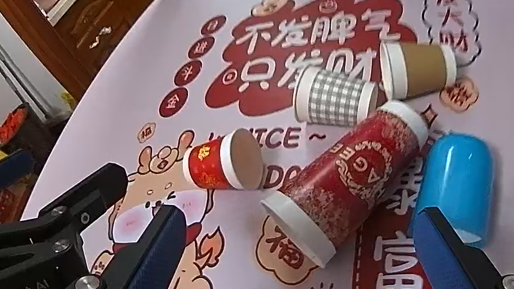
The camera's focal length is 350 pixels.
Question: Using column numbers that increase to the right, is the column of the brown sleeved cup at column 419, row 67 the smaller number compared with the small red cup at column 223, row 167?
Answer: No

Question: If the photo is revealed on screen with an upward wipe, which of the small red cup at column 223, row 167 or the grey checked cup at column 333, row 97 shows up first?
Answer: The small red cup

Question: Is the blue plastic cup at column 457, row 187's pixel x-coordinate less than half the image width?
Answer: No

Question: In this photo, which way should my eyes move to go from the grey checked cup at column 333, row 97 to the small red cup at column 223, row 167, left or right?
Answer: Left

Question: Which arrow key, right or left, moves a cursor on this image from the brown sleeved cup at column 419, row 67 toward the grey checked cup at column 333, row 97?
Answer: Left

Question: Which side edge of the image, right or left, would the tall red patterned cup at column 344, row 181 reach first if pushed sideways along the shortest route out?
Answer: Right

